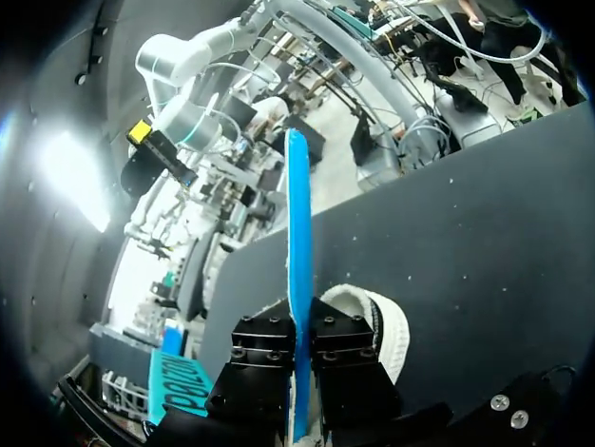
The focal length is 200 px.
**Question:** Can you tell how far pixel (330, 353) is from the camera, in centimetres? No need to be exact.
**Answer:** About 7 centimetres.

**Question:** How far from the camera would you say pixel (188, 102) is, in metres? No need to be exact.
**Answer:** About 0.38 metres.

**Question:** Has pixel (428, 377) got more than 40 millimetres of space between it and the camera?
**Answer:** Yes

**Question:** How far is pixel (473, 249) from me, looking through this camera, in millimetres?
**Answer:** Estimated at 110 millimetres.

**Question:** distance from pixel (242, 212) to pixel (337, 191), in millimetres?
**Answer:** My estimate is 1956 millimetres.

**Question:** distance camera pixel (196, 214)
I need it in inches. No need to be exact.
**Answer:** The camera is 151 inches from pixel (196, 214).

